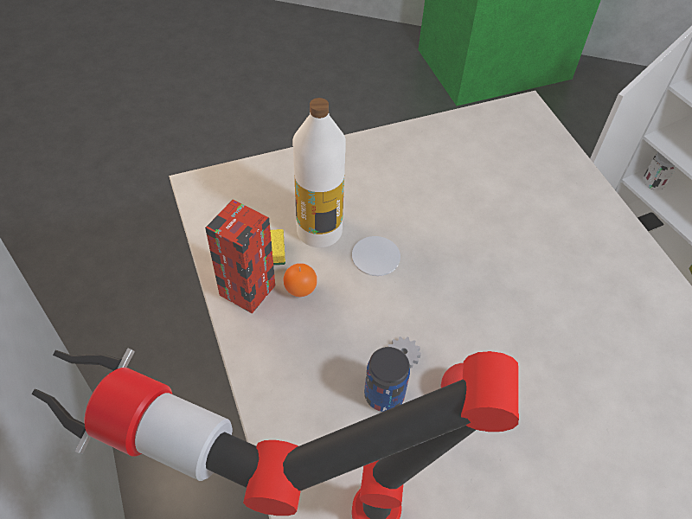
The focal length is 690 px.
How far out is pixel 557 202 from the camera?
139.1 cm

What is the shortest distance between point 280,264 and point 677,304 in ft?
2.386

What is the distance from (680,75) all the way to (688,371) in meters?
1.278

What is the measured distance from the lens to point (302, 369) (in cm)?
115.0

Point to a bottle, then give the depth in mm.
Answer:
(319, 177), 1153 mm

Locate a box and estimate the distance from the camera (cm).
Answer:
(241, 255), 107.9 cm

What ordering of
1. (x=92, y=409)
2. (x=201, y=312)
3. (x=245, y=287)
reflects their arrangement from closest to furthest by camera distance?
(x=92, y=409) → (x=245, y=287) → (x=201, y=312)

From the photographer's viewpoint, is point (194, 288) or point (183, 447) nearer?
point (183, 447)

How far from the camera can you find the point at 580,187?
1.419 meters

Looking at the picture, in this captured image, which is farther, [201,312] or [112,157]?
[112,157]

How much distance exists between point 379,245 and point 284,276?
20.3cm

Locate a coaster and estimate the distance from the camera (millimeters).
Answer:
(375, 256), 1291 millimeters

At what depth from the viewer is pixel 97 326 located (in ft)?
7.468

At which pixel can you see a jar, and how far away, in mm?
(387, 378), 1029 mm

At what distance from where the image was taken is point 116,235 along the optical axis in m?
2.506

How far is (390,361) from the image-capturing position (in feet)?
3.434

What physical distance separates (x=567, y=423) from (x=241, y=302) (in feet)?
1.891

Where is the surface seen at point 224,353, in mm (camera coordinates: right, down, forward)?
(-205, 159, 1164)

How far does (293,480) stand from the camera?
675 mm

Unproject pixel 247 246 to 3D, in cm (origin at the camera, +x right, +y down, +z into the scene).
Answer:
(-15.3, -2.1, 107.4)

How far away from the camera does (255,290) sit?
1.178 m
